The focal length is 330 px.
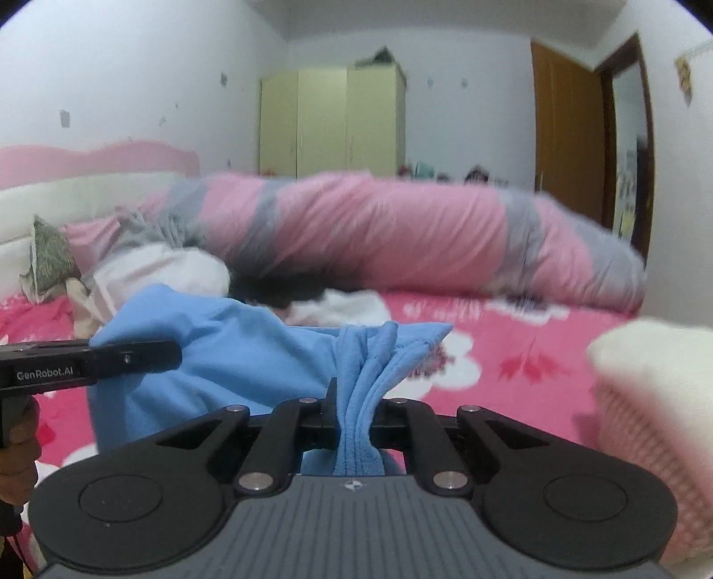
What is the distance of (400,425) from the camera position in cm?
8.8

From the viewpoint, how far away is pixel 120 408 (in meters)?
0.131

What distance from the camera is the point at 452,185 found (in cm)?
76.2

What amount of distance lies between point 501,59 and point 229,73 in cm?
204.4

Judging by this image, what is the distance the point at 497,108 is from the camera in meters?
2.054

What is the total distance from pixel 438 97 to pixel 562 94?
975 millimetres

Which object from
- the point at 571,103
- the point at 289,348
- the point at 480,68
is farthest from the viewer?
the point at 480,68

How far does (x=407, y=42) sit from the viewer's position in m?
2.055

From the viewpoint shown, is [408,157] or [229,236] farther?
[408,157]

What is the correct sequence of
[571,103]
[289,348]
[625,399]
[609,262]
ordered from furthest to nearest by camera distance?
[571,103], [609,262], [625,399], [289,348]

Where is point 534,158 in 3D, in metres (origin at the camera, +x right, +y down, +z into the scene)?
(1.361, -1.129, 2.080)

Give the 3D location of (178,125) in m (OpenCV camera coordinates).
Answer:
(-0.992, -1.022, 1.471)

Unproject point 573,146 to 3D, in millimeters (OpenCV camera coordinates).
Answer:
(1552, -1145, 1783)

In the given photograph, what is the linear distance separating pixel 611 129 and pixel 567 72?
595mm

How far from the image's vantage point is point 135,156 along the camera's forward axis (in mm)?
1213

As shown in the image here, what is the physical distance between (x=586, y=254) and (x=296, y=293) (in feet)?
2.502

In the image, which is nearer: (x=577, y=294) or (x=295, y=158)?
(x=577, y=294)

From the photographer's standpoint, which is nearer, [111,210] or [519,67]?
[111,210]

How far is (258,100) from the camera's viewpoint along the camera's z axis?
82.51 inches

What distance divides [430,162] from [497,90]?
2.773ft

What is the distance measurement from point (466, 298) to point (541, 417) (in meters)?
0.447

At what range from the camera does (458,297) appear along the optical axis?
79.8cm

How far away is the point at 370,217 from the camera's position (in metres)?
0.721
